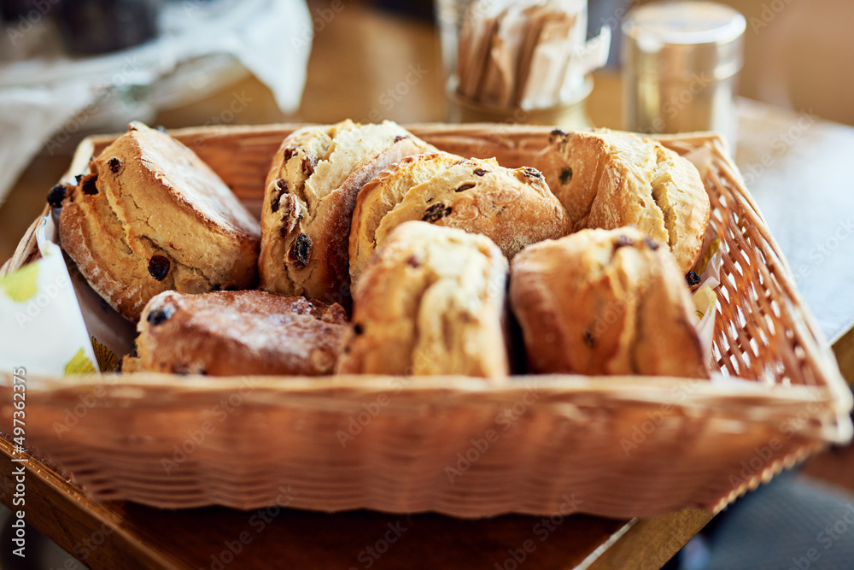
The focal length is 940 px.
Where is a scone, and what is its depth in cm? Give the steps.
Position in the image: (238, 335)
Opposite edges: (137, 337), (342, 333)
Size in pixels = √((342 - 137)² + (337 - 333)²) = 205 px
Physical size ≈ 6.8 cm
Depth = focal length × physical size / size in pixels = 940 × 6.8 / 205 = 31.2 cm
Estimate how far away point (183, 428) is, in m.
0.277
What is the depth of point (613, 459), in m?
0.281
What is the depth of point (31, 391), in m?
0.273
